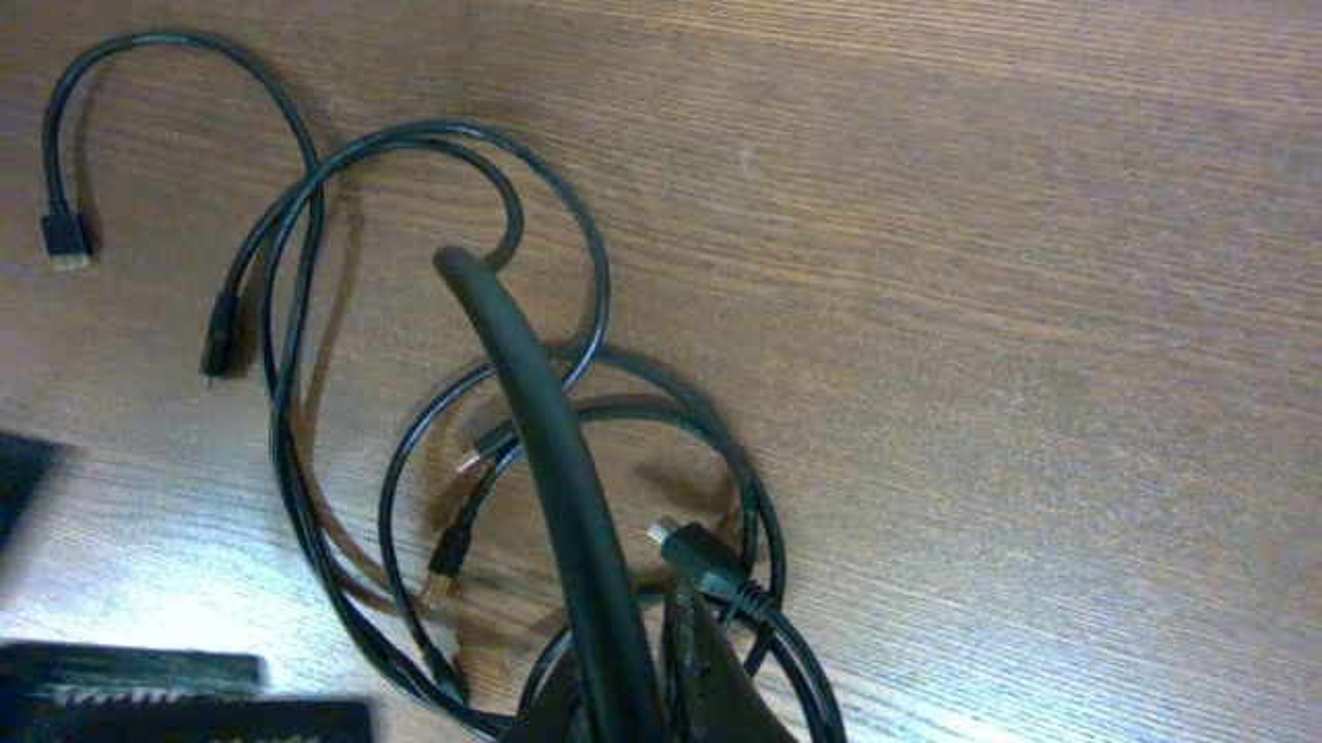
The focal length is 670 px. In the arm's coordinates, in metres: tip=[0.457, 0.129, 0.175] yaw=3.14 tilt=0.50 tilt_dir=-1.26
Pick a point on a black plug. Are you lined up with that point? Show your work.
Black plug: at (67, 230)
Where the gripper would land: (731, 477)
Offset right in the image ≈ -0.324 m
Offset up in the image ≈ 0.112 m
Image right, in the arm's axes = (cos(yaw), sin(yaw)) = (cos(3.14), sin(3.14)) = (-1.000, 0.002)
Image up, in the arm's axes = (-sin(yaw), cos(yaw)) = (-0.002, -1.000)
Move = offset right × image right + offset up × image up = -0.324 × (-1.000, 0.002) + 0.112 × (-0.002, -1.000) = (0.324, -0.113) m
Goal = tip + move = (0.457, 0.129) + (0.324, -0.113) = (0.781, 0.016) m
Distance to move = √(0.324² + (-0.113)²) = 0.343 m
Lined up (within 0.02 m)? 0.343 ≥ 0.02, so no
